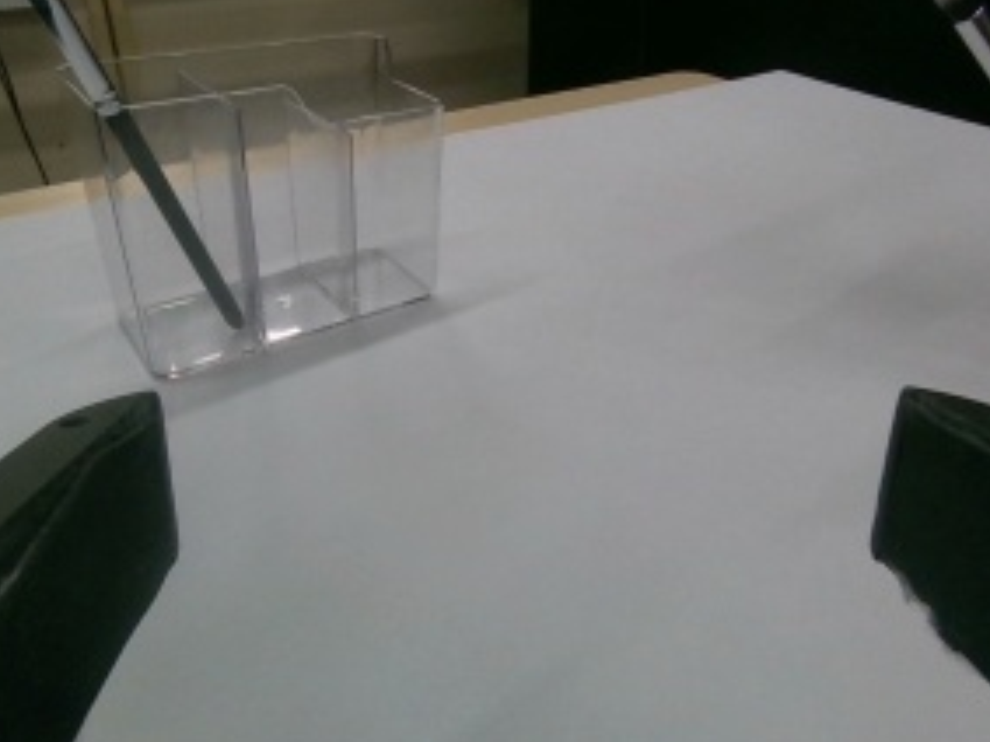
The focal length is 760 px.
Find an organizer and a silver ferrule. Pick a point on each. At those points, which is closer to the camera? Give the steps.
Organizer: at (292, 134), depth: about 26.0 cm
Silver ferrule: at (981, 36), depth: about 21.2 cm
Comparison: 21.2 < 26.0
Closer: silver ferrule
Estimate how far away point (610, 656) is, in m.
0.20
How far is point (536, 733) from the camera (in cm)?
17.7
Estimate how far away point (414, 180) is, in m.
0.30
